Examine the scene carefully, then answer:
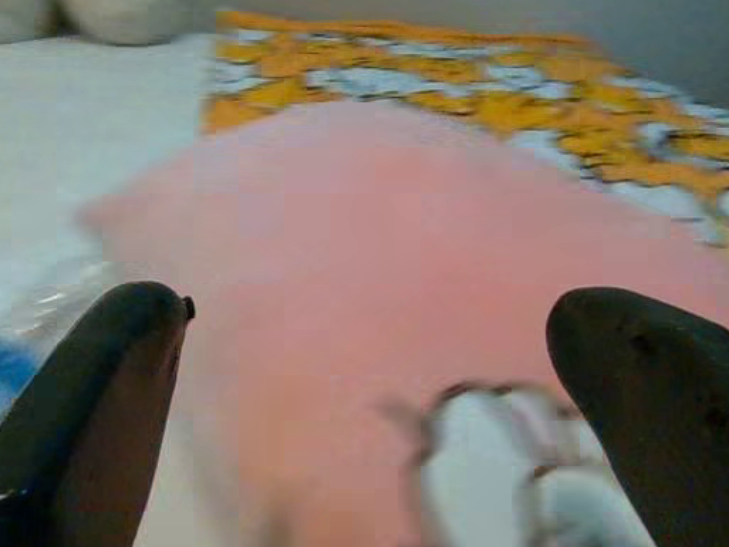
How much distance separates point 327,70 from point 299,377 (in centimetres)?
80.4

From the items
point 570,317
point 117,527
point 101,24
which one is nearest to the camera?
point 117,527

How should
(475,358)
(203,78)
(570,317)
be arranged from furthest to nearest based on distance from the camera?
(203,78), (475,358), (570,317)

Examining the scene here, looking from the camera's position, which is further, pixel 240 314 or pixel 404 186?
pixel 404 186

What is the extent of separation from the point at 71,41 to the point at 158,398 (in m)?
1.078

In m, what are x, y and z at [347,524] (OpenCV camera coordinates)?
(-0.004, 0.061, 0.143)

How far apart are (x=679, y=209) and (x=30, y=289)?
583 mm

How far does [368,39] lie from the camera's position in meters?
1.086

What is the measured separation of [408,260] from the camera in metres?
0.205

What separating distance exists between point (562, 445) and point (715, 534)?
85mm

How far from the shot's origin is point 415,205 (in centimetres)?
22.9

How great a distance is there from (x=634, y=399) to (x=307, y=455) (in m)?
0.096

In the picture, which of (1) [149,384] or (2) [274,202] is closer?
(1) [149,384]

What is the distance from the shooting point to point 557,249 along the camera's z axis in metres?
0.213

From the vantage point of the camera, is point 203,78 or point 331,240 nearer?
point 331,240

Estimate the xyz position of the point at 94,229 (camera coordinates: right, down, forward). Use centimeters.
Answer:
(-16.4, -2.7, 34.4)

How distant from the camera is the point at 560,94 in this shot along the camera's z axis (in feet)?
2.935

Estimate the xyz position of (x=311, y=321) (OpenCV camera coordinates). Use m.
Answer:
(-0.017, 0.016, 0.189)

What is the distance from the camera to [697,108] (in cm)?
89.2

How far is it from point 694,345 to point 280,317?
13.8cm

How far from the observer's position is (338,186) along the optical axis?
244 millimetres

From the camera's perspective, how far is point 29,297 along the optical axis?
15.69 inches

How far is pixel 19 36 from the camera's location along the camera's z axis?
0.970 meters
